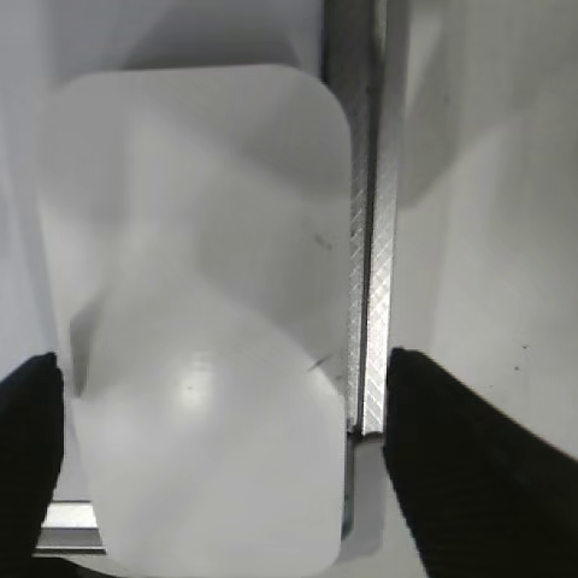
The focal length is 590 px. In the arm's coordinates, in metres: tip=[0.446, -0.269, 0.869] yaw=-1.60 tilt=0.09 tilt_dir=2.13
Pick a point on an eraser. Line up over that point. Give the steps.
Eraser: at (200, 325)
Spot straight below the gripper: (221, 379)
Offset right in the image ~ -0.004 m
Offset up in the image ~ 0.013 m
Image right, in the arm's axes = (cos(yaw), sin(yaw)) = (cos(-1.60), sin(-1.60)) = (-0.029, -1.000)
Image up, in the arm's axes = (-sin(yaw), cos(yaw)) = (1.000, -0.029)
Move = offset right * image right + offset up * image up = -0.004 * (-0.029, -1.000) + 0.013 * (1.000, -0.029) = (0.013, 0.004) m
New position = tip + move = (0.446, -0.269) + (0.013, 0.004) = (0.459, -0.265) m
Length of the move = sqrt(0.013**2 + 0.004**2) = 0.014 m
Lined up before moving (within 0.02 m)? 0.014 < 0.02, so yes
